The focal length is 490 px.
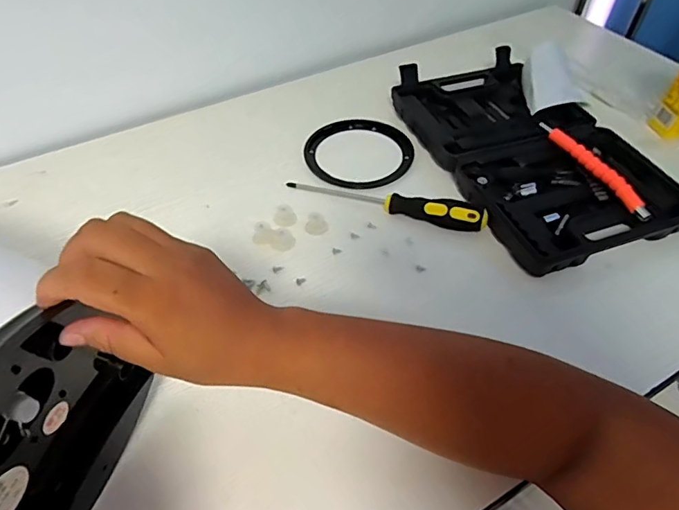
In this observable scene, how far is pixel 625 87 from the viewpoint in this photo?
2.366 ft

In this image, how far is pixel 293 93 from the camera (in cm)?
81.0

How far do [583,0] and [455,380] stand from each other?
105.5 centimetres

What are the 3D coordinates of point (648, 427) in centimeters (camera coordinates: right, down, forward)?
(18.1, 10.2, 28.4)

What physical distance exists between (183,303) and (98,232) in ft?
0.177

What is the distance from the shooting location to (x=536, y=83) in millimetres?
680

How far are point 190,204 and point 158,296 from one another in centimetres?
34.6

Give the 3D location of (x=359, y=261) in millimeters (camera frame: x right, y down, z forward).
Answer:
(20, 8, 502)

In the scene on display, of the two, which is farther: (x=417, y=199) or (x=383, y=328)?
(x=417, y=199)

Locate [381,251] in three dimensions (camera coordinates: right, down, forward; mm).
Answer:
(43, -3, 516)

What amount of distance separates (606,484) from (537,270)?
0.812 ft

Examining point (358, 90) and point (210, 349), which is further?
point (358, 90)

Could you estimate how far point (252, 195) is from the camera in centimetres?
57.2

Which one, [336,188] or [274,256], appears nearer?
[274,256]

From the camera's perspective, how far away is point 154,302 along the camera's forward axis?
0.235m

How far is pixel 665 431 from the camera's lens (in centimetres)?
28.6

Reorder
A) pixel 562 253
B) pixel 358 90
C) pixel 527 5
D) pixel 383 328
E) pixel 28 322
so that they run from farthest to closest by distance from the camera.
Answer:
pixel 527 5 → pixel 358 90 → pixel 562 253 → pixel 383 328 → pixel 28 322

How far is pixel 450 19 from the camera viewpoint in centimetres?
126.9

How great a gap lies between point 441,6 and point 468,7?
0.092 m

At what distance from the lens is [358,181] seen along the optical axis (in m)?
0.603

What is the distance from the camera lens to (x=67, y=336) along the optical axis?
25.1cm

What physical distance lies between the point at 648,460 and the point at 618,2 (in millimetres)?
1053

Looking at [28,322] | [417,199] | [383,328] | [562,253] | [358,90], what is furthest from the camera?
[358,90]
